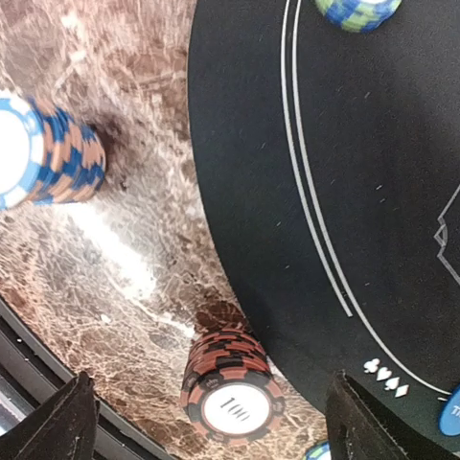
Query: A vertical partition drawn in the image halfway between the marble seen at (114,277) and the blue marker disc seen at (1,149) splits the picture in two. Which part holds the blue marker disc seen at (1,149): right or left?
Result: left
Query: To touch the marble seen at (114,277) and then the blue marker disc seen at (1,149), should the gripper travel to the right or left?
Result: left
Query: A shout from the camera bounces off each object. Which of the marble seen at (114,277) or the blue marker disc seen at (1,149) sends its echo back slower?
Result: the marble
Query: If someone denied that the blue marker disc seen at (1,149) is farther from the camera than the marble seen at (114,277), would they be right or wrong?
Result: right
